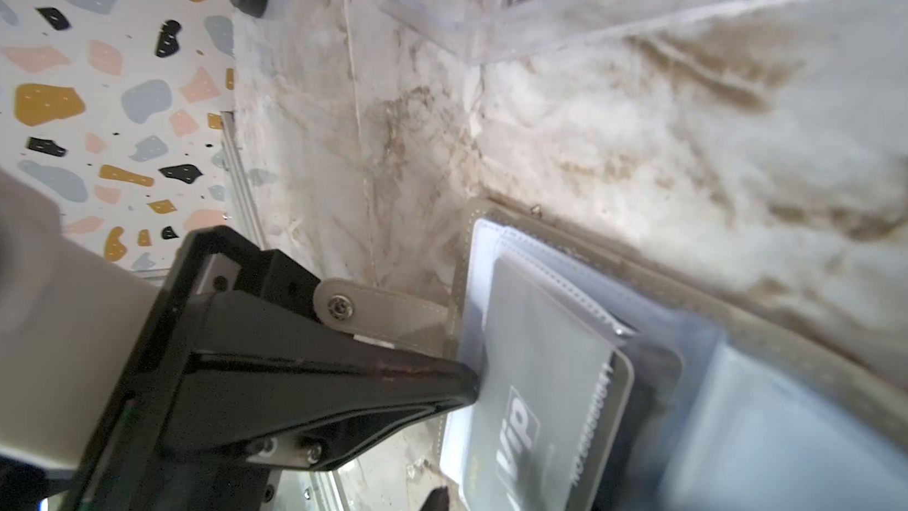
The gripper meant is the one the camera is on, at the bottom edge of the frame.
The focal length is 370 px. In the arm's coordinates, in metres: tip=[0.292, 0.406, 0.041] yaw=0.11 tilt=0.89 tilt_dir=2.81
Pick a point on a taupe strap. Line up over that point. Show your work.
Taupe strap: at (357, 307)
Where the gripper would land: (515, 506)
Error right in the image ≈ -0.080 m
Error up in the image ≈ 0.040 m
Image right, in the arm's axes = (cos(yaw), sin(yaw)) = (cos(0.11), sin(0.11)) = (0.994, 0.110)
Image up, in the arm's axes = (-sin(yaw), cos(yaw)) = (-0.110, 0.994)
Move = error right * image right + error up * image up = -0.080 * (0.994, 0.110) + 0.040 * (-0.110, 0.994) = (-0.084, 0.031) m
Target = tip + move = (0.292, 0.406) + (-0.084, 0.031) = (0.208, 0.437) m
Length of the move = sqrt((-0.084)^2 + 0.031^2) = 0.090 m
Lined up to begin with (within 0.02 m)? 0.090 >= 0.02, so no
